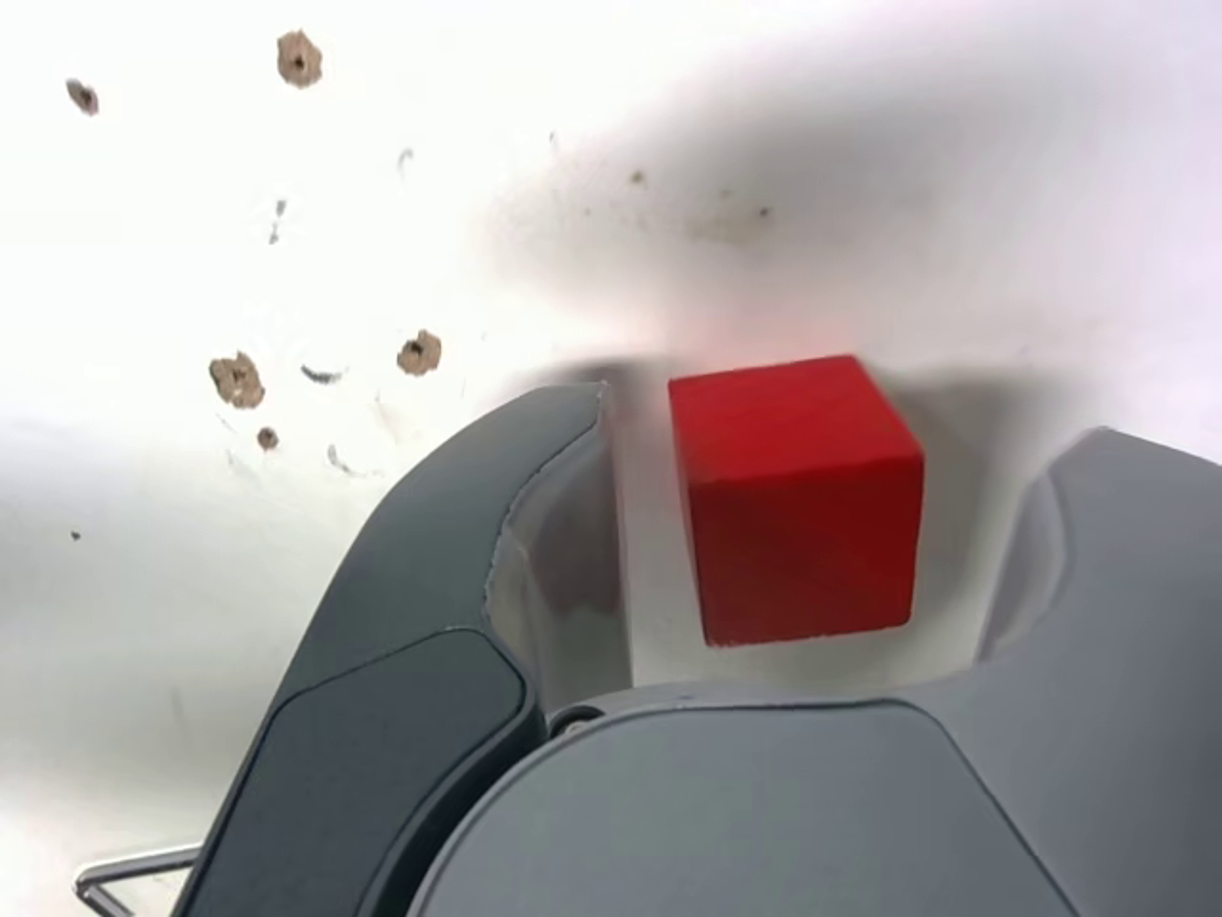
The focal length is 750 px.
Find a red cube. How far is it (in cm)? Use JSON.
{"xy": [800, 501], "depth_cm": 12.5}
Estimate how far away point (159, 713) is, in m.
0.212
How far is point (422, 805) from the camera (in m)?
0.061
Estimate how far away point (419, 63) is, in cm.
12.4
